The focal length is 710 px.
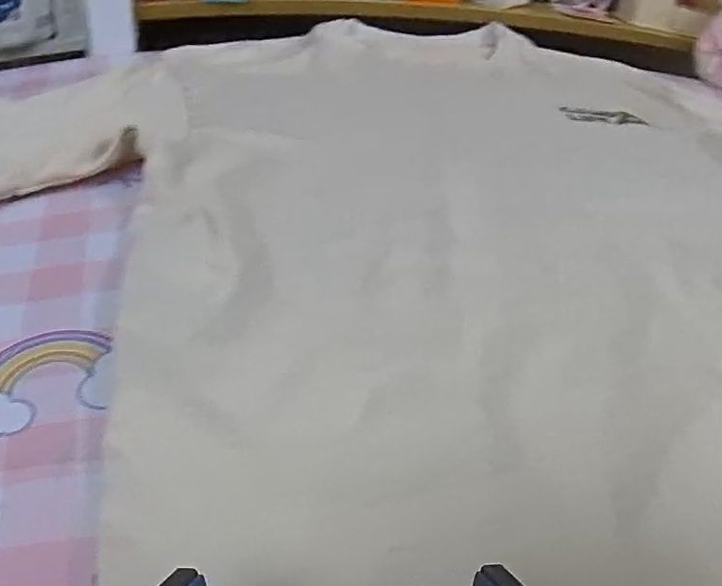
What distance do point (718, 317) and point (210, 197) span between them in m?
0.261

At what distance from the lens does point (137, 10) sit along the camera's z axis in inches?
23.02

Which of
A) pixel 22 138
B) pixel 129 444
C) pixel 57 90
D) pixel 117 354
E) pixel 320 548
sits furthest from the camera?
pixel 57 90

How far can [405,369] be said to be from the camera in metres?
0.264

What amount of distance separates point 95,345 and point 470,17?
53.2 centimetres

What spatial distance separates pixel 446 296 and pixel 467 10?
0.450 m

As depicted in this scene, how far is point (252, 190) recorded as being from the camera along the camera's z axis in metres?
0.373

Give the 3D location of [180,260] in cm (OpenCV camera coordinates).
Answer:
(-7.9, -1.6, 31.2)

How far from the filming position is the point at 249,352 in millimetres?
264

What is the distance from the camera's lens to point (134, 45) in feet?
1.928

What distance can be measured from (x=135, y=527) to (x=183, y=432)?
40 mm

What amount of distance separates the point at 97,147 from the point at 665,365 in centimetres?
30.7

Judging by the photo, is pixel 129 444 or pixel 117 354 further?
pixel 117 354

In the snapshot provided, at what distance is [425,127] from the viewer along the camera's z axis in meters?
0.467

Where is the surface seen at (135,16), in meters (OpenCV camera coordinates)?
(-0.196, -0.254, 0.587)

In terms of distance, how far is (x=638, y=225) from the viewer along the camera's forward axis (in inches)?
15.20

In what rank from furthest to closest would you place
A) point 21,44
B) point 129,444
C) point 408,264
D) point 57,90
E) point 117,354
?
point 21,44 → point 57,90 → point 408,264 → point 117,354 → point 129,444

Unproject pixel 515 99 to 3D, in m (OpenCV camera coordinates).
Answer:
(0.119, -0.153, 0.537)

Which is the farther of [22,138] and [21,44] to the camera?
[21,44]

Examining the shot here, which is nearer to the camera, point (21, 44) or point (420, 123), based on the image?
point (420, 123)

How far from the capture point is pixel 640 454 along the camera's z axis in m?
0.238

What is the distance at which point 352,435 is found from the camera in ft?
0.767

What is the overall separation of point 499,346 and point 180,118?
280mm
